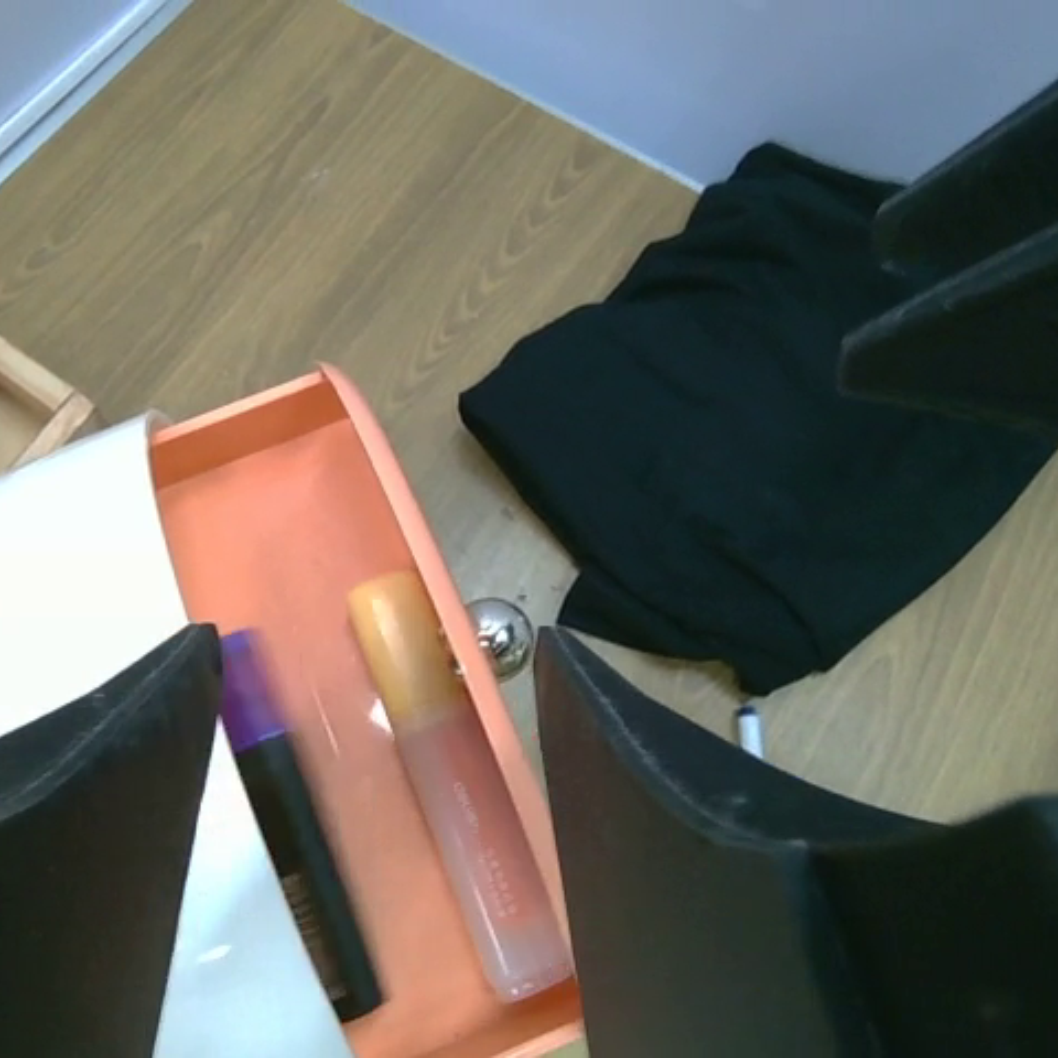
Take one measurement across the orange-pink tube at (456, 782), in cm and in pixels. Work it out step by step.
Physical span ≈ 11.3 cm
Endpoints: (377, 580), (539, 990)
Span in the image = √((539 - 377)² + (990 - 580)²) = 441 px
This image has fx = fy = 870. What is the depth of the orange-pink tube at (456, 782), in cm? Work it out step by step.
Depth = focal length × physical span / span in the image = 870 × 11.3 / 441 = 22.3 cm
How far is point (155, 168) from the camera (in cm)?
54.3
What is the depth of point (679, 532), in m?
0.433
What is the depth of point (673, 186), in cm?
53.0
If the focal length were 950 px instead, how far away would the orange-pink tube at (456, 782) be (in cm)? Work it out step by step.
Depth = focal length × physical span / span in the image = 950 × 11.3 / 441 = 24.3 cm
